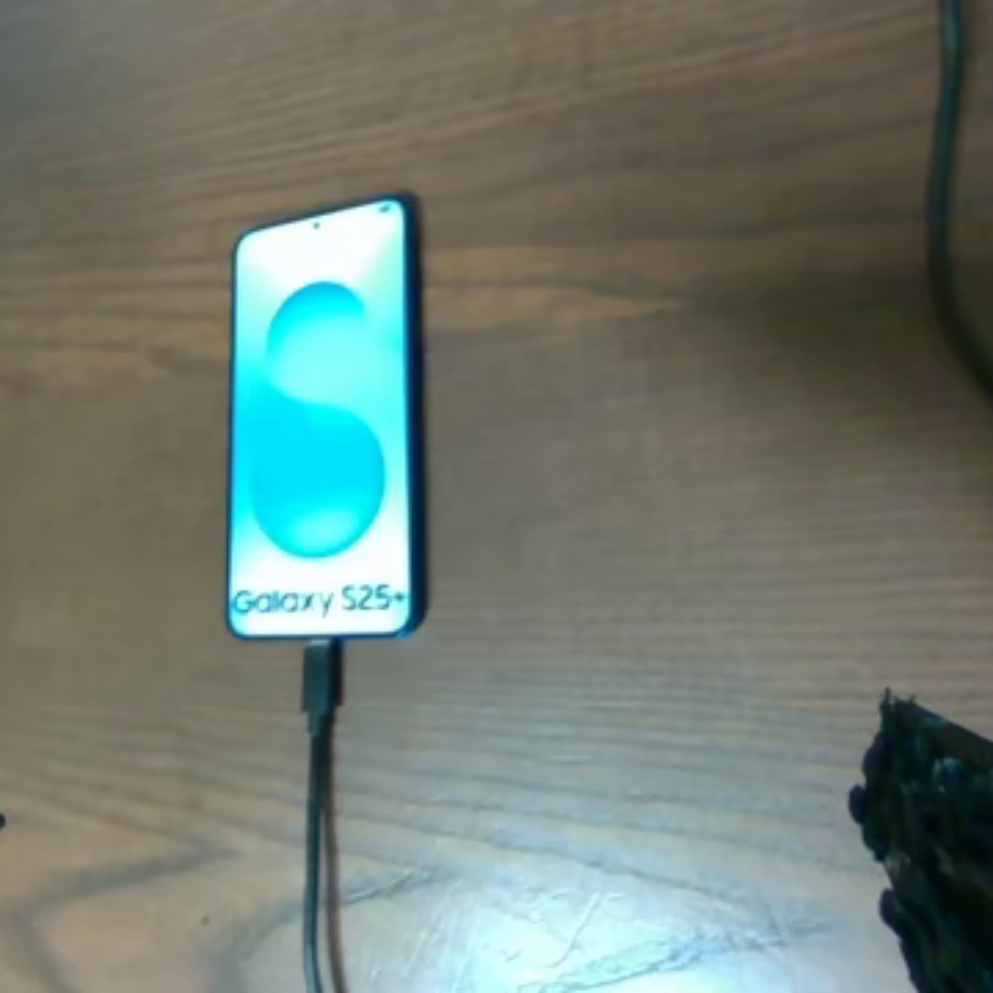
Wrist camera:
[INFO] TCP move to the phone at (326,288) (L/R, U/D, F/B): 23 millimeters left, 2 millimeters up, 259 millimeters forward
